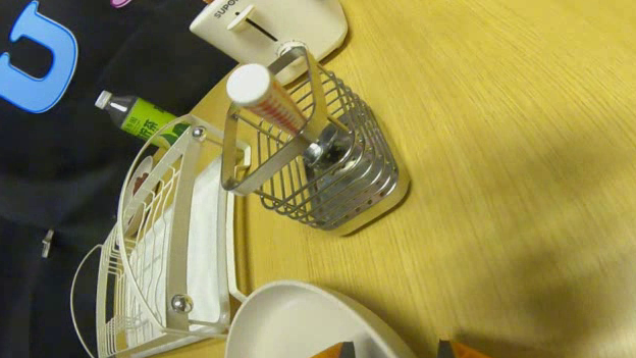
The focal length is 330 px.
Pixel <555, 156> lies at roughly 0.148 m from the camera.
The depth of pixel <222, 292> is 0.258 m.
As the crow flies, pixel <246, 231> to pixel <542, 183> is 0.267 m.
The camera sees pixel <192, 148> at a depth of 0.317 m.
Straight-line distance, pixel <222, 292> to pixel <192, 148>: 0.158 m.
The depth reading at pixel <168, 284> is 0.212 m.
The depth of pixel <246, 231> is 0.326 m.
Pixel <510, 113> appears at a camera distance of 0.181 m.
